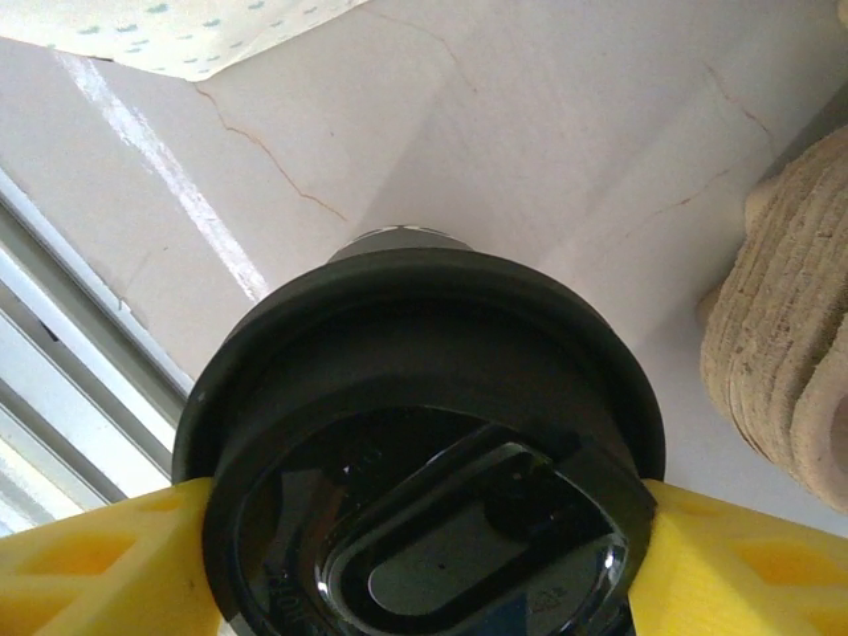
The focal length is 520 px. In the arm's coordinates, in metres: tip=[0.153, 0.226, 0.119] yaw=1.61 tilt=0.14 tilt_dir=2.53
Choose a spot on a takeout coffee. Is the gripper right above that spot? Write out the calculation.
Takeout coffee: at (424, 437)
Where the gripper would land: (428, 504)
Gap right in the image ≈ -0.001 m
Gap up in the image ≈ 0.021 m
Image right, in the arm's axes = (cos(yaw), sin(yaw)) = (cos(1.61), sin(1.61)) = (-0.039, 0.999)
Image up, in the arm's axes = (-sin(yaw), cos(yaw)) = (-0.999, -0.039)
Move = gap right × image right + gap up × image up = -0.001 × (-0.039, 0.999) + 0.021 × (-0.999, -0.039) = (-0.021, -0.002) m
New position = tip + move = (0.153, 0.226) + (-0.021, -0.002) = (0.132, 0.224) m
Distance to move = √((-0.021)² + (-0.002)²) = 0.021 m
Lined up (within 0.02 m)? 0.021 ≥ 0.02, so no
